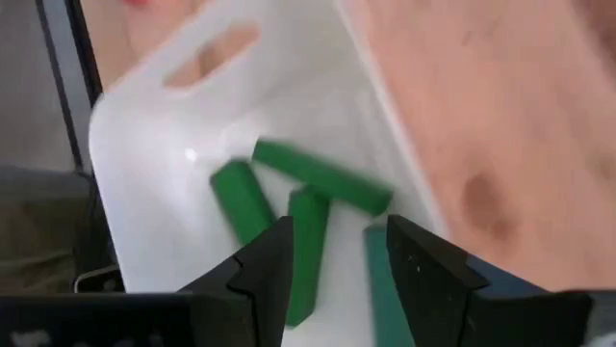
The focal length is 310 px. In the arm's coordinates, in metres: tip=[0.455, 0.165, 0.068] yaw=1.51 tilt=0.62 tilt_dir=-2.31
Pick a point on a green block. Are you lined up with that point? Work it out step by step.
Green block: at (343, 184)
Going straight down, the gripper lands at: (394, 210)
Offset right in the picture ≈ -0.022 m
Offset up in the picture ≈ 0.015 m
Picture right, in the arm's axes = (cos(yaw), sin(yaw)) = (cos(1.51), sin(1.51)) = (0.061, 0.998)
Picture up, in the arm's axes = (-sin(yaw), cos(yaw)) = (-0.998, 0.061)
Move = offset right * picture right + offset up * picture up = -0.022 * (0.061, 0.998) + 0.015 * (-0.998, 0.061) = (-0.016, -0.021) m
Target = tip + move = (0.455, 0.165) + (-0.016, -0.021) = (0.439, 0.144) m
Length of the move = sqrt((-0.016)^2 + (-0.021)^2) = 0.026 m
Lined up (within 0.02 m)? 0.026 >= 0.02, so no
